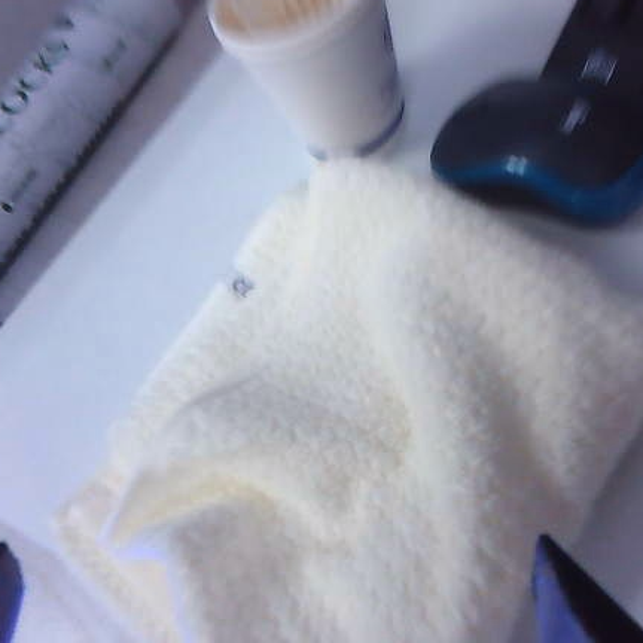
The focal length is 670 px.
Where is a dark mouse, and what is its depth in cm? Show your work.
Location: (557, 152)
Edge pixels: (534, 211), (569, 80)
Span in the image = sqrt((569 - 534)^2 + (211 - 80)^2) = 136 px
True span: about 5.7 cm
Distance from the camera = focal length * true span / span in the image = 670 * 5.7 / 136 = 28.1 cm
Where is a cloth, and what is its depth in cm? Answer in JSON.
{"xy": [408, 420], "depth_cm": 22.0}
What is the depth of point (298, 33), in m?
0.253
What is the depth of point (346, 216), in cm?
25.8
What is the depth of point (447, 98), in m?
0.338
